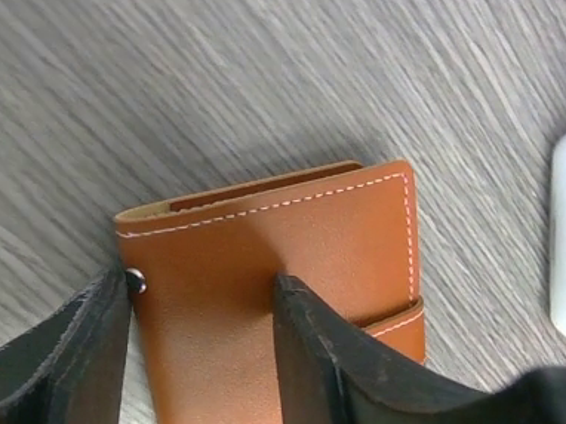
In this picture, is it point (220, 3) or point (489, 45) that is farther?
point (489, 45)

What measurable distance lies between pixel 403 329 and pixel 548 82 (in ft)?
0.306

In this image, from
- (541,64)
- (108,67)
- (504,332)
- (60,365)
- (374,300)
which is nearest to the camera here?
(60,365)

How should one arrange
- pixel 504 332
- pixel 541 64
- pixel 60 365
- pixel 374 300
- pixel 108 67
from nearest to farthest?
pixel 60 365
pixel 108 67
pixel 374 300
pixel 541 64
pixel 504 332

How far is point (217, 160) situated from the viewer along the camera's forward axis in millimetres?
153

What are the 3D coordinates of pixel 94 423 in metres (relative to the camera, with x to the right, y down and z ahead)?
(-0.035, 0.039, 0.103)

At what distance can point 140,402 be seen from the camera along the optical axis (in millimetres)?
161

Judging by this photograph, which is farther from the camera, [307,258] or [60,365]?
[307,258]

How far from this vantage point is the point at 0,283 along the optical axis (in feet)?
0.447

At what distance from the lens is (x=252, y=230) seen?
14.2cm

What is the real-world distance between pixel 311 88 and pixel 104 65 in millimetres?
56

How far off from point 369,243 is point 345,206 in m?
0.014

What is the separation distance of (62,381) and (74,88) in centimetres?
7.7

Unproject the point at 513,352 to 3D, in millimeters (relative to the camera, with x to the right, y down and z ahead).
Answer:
(83, 51, 220)

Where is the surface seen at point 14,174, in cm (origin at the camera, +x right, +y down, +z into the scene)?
(-6.4, -0.9, 13.2)

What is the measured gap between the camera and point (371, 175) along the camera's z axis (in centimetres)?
15.3

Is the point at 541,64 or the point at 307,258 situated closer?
the point at 307,258

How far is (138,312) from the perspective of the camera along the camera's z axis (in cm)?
14.0

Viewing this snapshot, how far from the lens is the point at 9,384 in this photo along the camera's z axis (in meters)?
0.076

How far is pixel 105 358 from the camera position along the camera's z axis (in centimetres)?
11.4

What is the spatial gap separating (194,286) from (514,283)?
0.124 m

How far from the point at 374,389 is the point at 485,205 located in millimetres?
134

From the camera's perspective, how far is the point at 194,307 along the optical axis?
14.2 cm
